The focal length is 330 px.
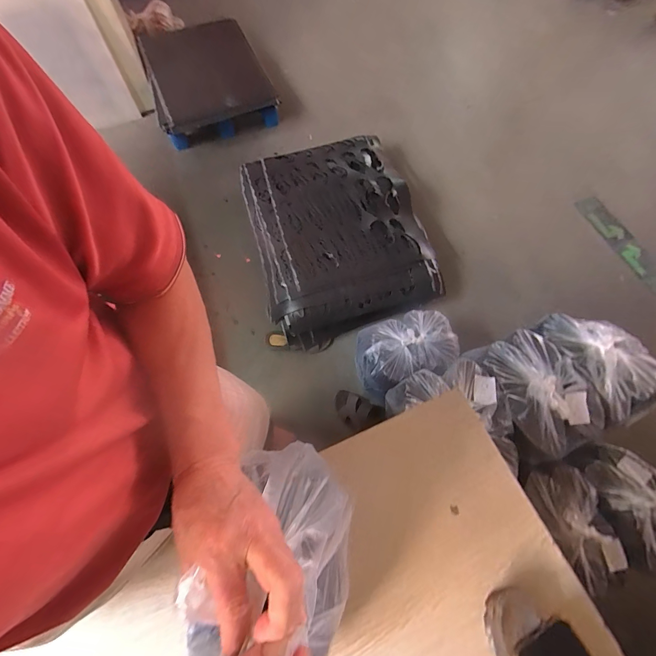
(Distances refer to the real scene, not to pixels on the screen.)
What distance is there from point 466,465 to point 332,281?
892 mm

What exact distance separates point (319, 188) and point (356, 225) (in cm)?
23.9

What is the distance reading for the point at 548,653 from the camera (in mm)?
439

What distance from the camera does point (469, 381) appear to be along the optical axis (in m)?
0.815

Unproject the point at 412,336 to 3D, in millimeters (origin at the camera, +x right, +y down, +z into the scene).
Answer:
(276, 28, 1099)

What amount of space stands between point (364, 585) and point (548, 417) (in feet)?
1.903

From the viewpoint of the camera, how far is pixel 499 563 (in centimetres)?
45.4

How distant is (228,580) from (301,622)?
0.074 meters

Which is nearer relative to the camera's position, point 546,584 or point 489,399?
point 546,584

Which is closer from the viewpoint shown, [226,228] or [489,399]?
[489,399]

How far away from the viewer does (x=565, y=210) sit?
67.10 inches

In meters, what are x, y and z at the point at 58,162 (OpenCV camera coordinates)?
(-0.156, -0.095, 0.193)

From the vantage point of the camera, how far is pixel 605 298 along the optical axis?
1.529m

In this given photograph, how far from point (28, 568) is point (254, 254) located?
1410mm

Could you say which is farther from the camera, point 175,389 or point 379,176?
point 379,176

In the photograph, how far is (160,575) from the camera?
448 millimetres

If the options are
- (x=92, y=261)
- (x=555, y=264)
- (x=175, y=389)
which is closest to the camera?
(x=92, y=261)

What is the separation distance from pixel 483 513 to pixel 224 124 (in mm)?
2045

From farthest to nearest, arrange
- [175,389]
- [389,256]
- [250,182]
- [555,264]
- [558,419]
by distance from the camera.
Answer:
[555,264] → [250,182] → [389,256] → [558,419] → [175,389]

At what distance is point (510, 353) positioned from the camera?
2.803 feet

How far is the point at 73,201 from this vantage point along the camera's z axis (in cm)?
21.1

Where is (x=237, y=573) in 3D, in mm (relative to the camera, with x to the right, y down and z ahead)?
(-63, 172, 234)

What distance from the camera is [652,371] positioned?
2.666ft
